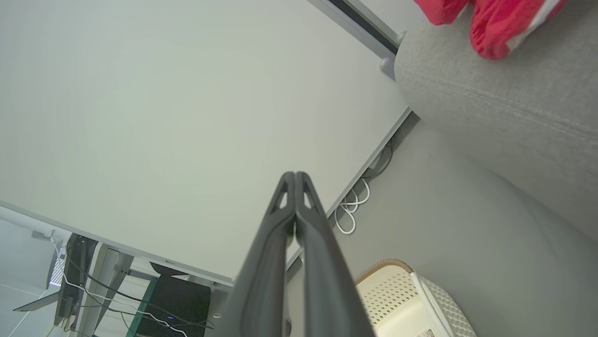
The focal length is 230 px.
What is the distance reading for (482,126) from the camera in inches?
9.14

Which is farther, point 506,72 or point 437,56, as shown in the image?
point 437,56

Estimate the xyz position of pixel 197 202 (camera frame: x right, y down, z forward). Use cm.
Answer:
(-33.2, 12.1, 75.8)

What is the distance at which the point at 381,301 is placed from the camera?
50.9 centimetres

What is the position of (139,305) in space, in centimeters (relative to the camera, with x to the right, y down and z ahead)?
(-101.3, 89.1, 141.5)

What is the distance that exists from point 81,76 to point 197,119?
29.6 centimetres

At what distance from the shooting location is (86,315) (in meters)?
0.907

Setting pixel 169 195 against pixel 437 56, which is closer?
pixel 437 56

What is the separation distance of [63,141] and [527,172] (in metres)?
0.975

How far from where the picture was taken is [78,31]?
51.2 centimetres

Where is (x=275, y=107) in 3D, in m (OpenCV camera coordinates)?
(-0.063, -0.170, 0.655)

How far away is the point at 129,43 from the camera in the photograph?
1.769 ft

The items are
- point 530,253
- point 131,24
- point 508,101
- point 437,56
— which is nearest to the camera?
point 508,101

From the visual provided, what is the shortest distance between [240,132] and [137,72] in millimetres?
295

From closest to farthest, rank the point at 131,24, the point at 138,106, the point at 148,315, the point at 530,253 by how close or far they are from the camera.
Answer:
the point at 530,253 < the point at 131,24 < the point at 138,106 < the point at 148,315

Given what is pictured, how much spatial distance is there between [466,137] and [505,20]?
0.528 ft

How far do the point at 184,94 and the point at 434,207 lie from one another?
717 mm

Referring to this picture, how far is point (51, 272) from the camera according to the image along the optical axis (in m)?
0.849

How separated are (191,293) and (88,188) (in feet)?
5.221

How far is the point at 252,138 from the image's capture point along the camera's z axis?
0.685 metres

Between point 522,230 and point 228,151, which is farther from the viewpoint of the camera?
point 228,151

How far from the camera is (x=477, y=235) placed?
1.519 feet

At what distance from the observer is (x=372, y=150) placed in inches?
29.88
